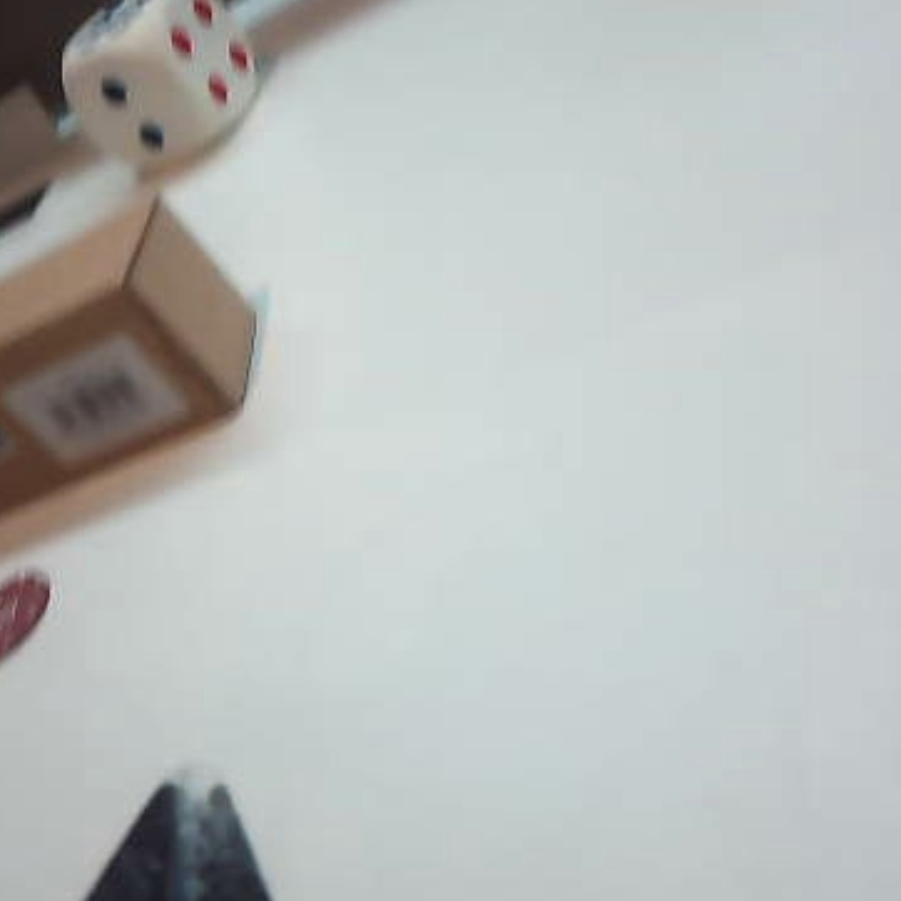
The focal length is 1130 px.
| TCP lateral offset to the red chip located at x=11, y=613 (cm) | left: 9.4 |
| left or right from the jaws to the box located at x=110, y=349 | left |
| lens-to-box located at x=110, y=349 distance (cm) | 38.9 |
| fingertip plane to the red chip located at x=11, y=613 (cm) | 22.0 |
